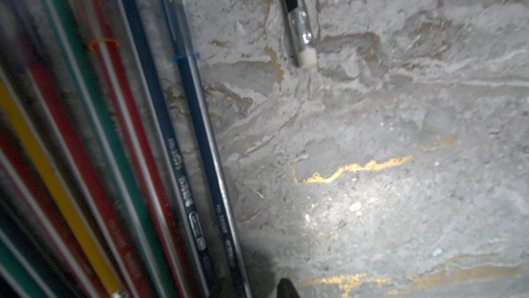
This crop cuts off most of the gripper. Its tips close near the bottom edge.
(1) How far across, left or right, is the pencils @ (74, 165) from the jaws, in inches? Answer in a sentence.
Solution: The lateral move that lines the hand up with the pencils @ (74, 165) is 2.7 in left.
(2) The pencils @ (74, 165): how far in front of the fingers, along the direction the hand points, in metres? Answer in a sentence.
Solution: In the pointing direction, the distance still to close between the jaws and the pencils @ (74, 165) is 0.018 m.
